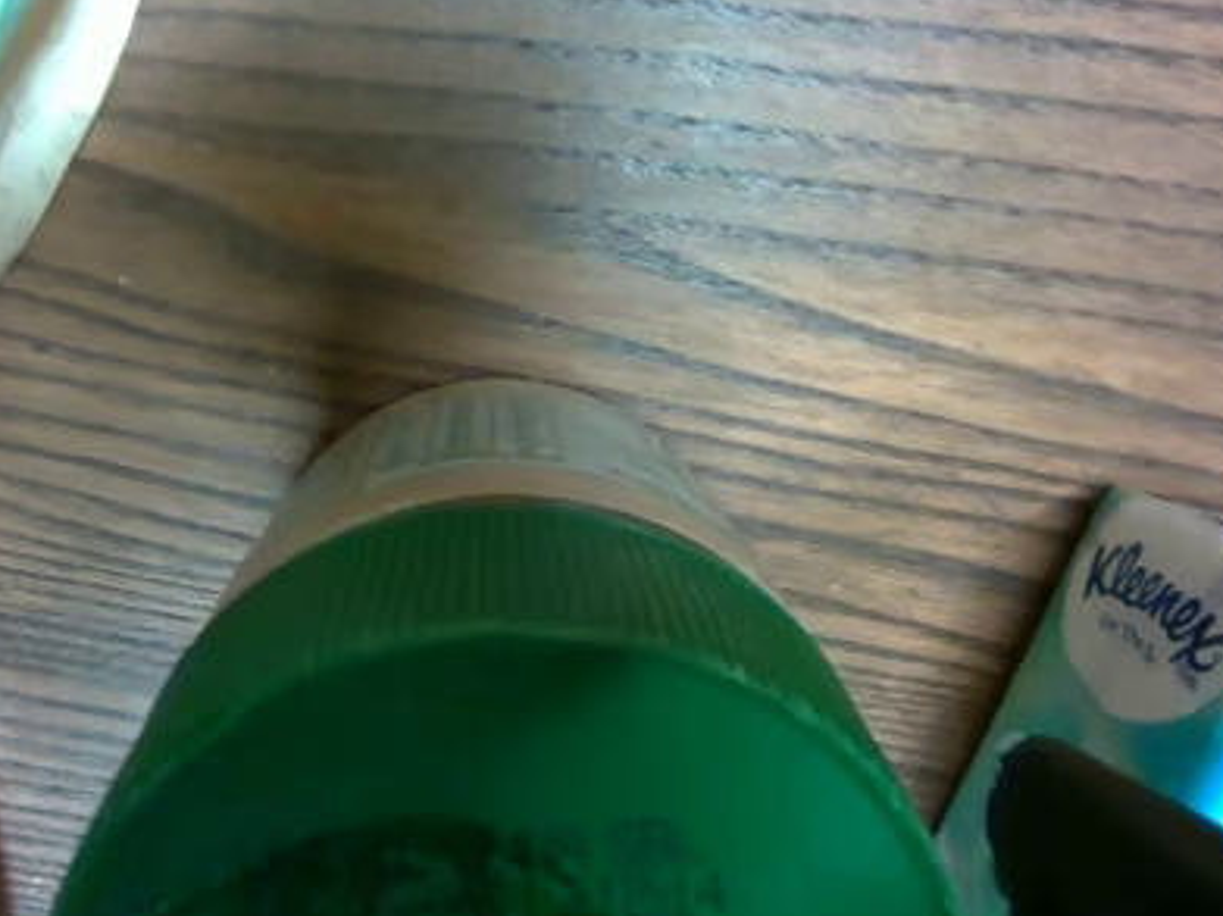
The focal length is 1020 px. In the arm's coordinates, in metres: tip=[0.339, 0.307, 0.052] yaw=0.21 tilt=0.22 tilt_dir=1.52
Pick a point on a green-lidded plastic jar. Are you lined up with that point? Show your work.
Green-lidded plastic jar: at (508, 767)
Where the gripper would land: (488, 572)
Gap right in the picture ≈ -0.002 m
Gap up in the picture ≈ 0.021 m, after correcting for the viewing angle (in raw pixels, the point is below the landing spot)
Picture right, in the arm's axes = (cos(yaw), sin(yaw)) = (cos(0.21), sin(0.21)) = (0.978, 0.208)
Picture up, in the arm's axes = (-sin(yaw), cos(yaw)) = (-0.208, 0.978)
Move = gap right × picture right + gap up × picture up = -0.002 × (0.978, 0.208) + 0.021 × (-0.208, 0.978) = (-0.006, 0.020) m
Target = tip + move = (0.339, 0.307) + (-0.006, 0.020) = (0.333, 0.327) m
Length of the move = √((-0.006)² + 0.020²) = 0.021 m
Lined up (within 0.02 m)? 0.021 ≥ 0.02, so no
